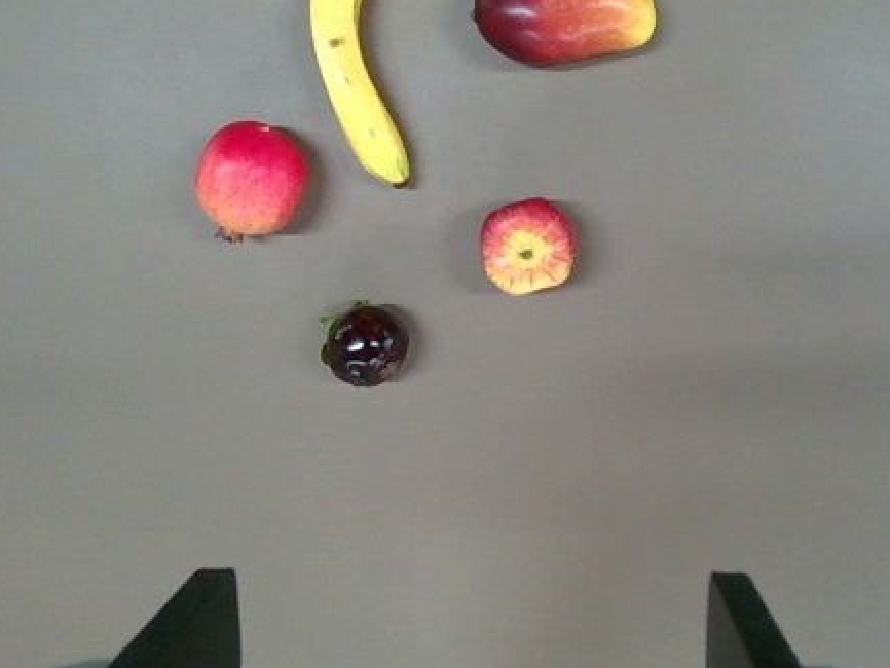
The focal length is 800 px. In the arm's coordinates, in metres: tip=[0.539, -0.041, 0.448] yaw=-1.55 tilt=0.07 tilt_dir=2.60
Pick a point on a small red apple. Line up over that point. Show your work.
Small red apple: at (527, 237)
Going straight down, the gripper lands at: (532, 304)
Offset right in the picture: about -0.002 m
Offset up in the picture: about 0.055 m
Picture right, in the arm's axes = (cos(yaw), sin(yaw)) = (cos(-1.55), sin(-1.55)) = (0.021, -1.000)
Picture up, in the arm's axes = (-sin(yaw), cos(yaw)) = (1.000, 0.021)
Move = offset right * picture right + offset up * picture up = -0.002 * (0.021, -1.000) + 0.055 * (1.000, 0.021) = (0.055, 0.003) m
Target = tip + move = (0.539, -0.041) + (0.055, 0.003) = (0.594, -0.038) m
Distance to move = sqrt(0.055^2 + 0.003^2) = 0.055 m
Lined up before the move (within 0.02 m)? 0.055 >= 0.02, so no
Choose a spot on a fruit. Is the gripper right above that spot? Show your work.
Fruit: at (545, 15)
Going straight down, the gripper lands at: (532, 304)
Offset right in the picture: about 0.014 m
Offset up in the picture: about 0.200 m
Picture right, in the arm's axes = (cos(yaw), sin(yaw)) = (cos(-1.55), sin(-1.55)) = (0.021, -1.000)
Picture up, in the arm's axes = (-sin(yaw), cos(yaw)) = (1.000, 0.021)
Move = offset right * picture right + offset up * picture up = 0.014 * (0.021, -1.000) + 0.200 * (1.000, 0.021) = (0.200, -0.010) m
Target = tip + move = (0.539, -0.041) + (0.200, -0.010) = (0.739, -0.051) m
Distance to move = sqrt(0.200^2 + (-0.010)^2) = 0.200 m
Lined up (within 0.02 m)? 0.200 >= 0.02, so no
